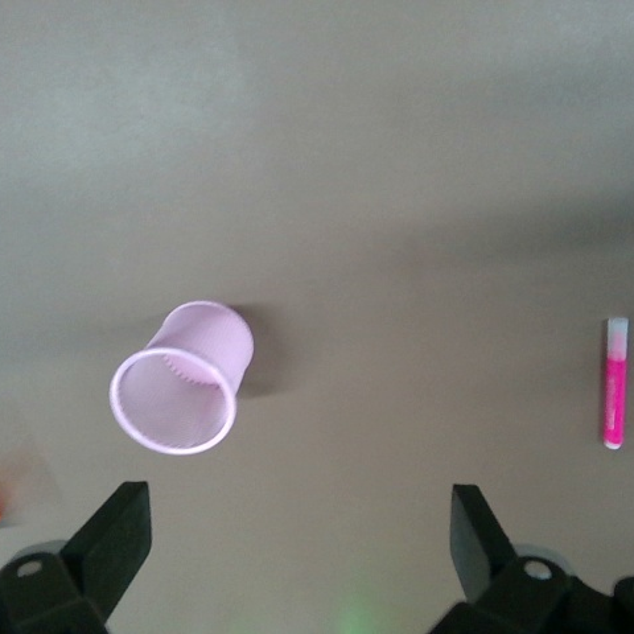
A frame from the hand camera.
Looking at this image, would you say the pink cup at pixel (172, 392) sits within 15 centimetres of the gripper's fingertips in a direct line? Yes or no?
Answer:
No.
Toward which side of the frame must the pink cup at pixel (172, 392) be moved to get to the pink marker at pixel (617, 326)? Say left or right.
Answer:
right
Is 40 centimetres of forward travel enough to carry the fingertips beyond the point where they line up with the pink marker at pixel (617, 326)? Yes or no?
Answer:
Yes.
